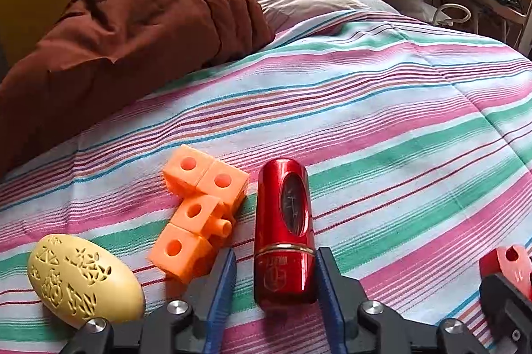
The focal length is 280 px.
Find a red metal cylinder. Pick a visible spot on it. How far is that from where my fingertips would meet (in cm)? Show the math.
Where the fingertips would meet: pixel (273, 253), depth ≈ 13.1 cm
Red metal cylinder: pixel (283, 232), depth ≈ 11.0 cm
Forward = object depth − fingertip depth = 11.0 − 13.1 = -2.1 cm
Right of the fingertips ≈ 0.4 cm
Down from the fingertips ≈ -1.4 cm
Total distance = √(forward² + right² + down²) = √((-2.1)² + 0.4² + (-1.4)²) = 2.6 cm
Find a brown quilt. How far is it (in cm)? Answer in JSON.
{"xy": [109, 16], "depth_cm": 18.7}
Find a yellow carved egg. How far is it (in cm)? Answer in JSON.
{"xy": [85, 281], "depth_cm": 9.2}
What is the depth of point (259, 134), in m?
0.171
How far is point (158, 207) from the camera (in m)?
0.141
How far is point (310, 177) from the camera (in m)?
0.152
